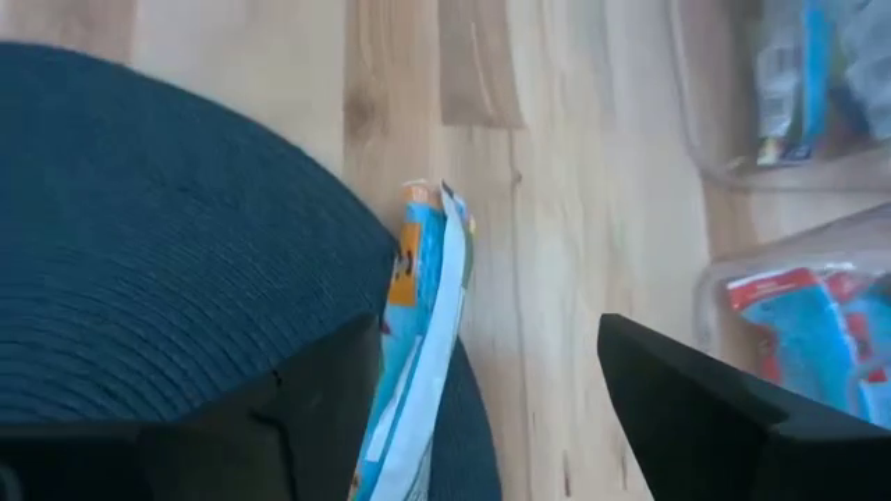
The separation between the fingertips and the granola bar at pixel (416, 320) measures 0.059 m.
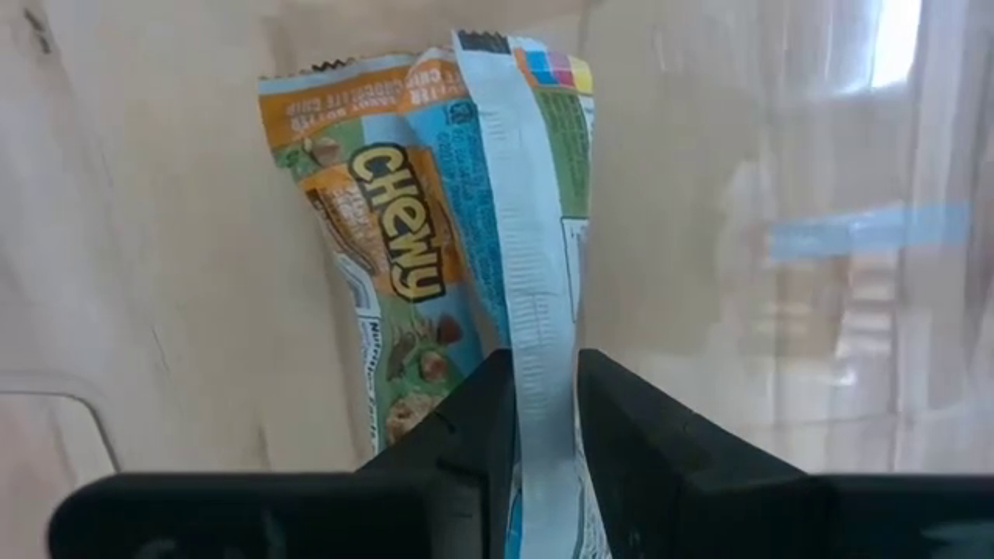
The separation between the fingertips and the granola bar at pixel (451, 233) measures 0.036 m.
